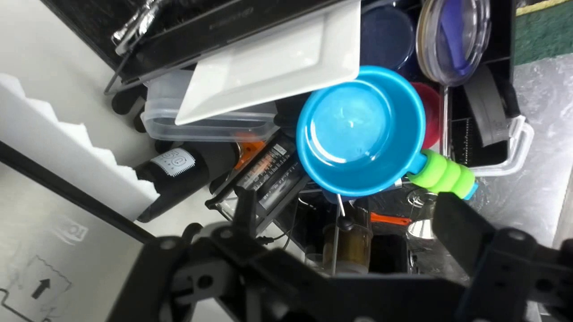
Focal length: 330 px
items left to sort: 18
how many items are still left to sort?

there are 18 items left to sort.

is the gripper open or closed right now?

the gripper looks open, with its black fingers spread apart.

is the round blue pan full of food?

no, there's no food in the blue pan.

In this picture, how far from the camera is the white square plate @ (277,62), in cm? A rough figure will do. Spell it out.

thirty-one centimetres

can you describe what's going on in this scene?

it's a cluttered pile of household and kitchen stuff seen from above, with black gripper parts along the bottom edge. a round blue pan with a green grip sits near the middle, next to a white plate and a clear plastic container. there's also a dark bottle with a white label off to the left and various other bits packed in around them.

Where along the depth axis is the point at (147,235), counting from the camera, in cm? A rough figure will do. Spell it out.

thirty-one centimetres

